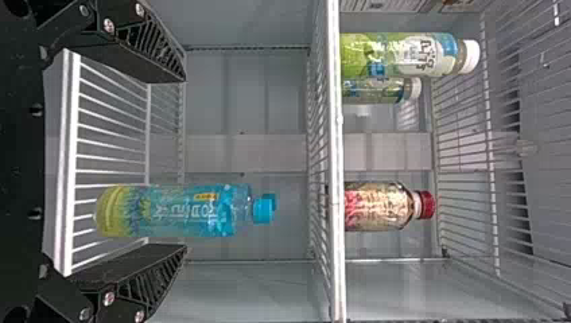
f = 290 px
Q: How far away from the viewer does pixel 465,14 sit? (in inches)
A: 20.2 inches
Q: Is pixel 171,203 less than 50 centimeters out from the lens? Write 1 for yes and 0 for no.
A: 1
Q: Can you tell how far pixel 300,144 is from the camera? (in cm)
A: 65.2 centimeters
